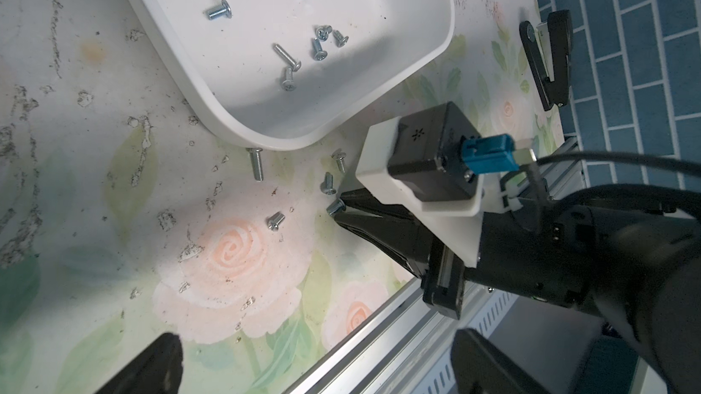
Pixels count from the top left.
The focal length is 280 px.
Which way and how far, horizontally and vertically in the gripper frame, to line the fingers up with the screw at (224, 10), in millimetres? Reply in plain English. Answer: The alignment correction needed for the screw at (224, 10) in the gripper's own frame is 67 mm left and 93 mm up.
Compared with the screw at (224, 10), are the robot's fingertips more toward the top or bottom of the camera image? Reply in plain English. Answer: The robot's fingertips are closer to the bottom edge than the screw at (224, 10).
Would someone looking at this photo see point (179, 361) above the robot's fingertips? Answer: No.
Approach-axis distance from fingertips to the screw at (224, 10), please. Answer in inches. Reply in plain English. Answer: The axial distance from the jaws to the screw at (224, 10) is 6.5 in.
